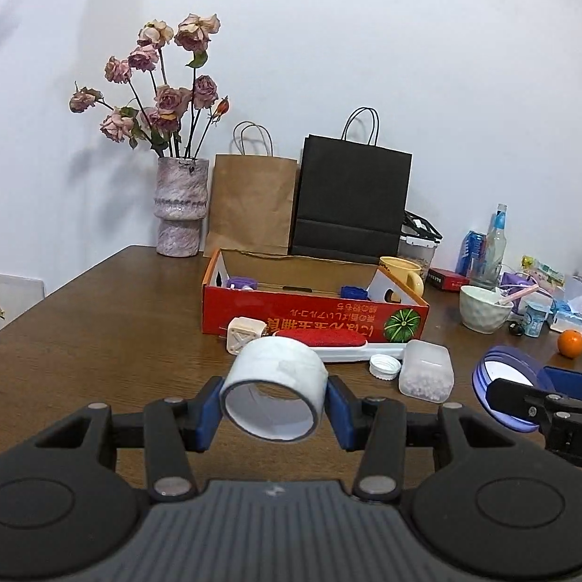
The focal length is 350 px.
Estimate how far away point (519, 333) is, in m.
0.613
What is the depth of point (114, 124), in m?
0.605
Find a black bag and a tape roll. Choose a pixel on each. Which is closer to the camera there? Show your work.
Black bag: at (349, 200), depth ≈ 76.7 cm
Tape roll: at (271, 365), depth ≈ 13.0 cm
Depths: 13.0 < 76.7
Closer: tape roll
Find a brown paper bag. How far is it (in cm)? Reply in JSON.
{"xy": [253, 187], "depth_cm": 80.7}
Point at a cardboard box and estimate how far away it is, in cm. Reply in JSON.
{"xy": [284, 280], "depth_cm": 68.4}
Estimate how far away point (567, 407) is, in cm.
11.3
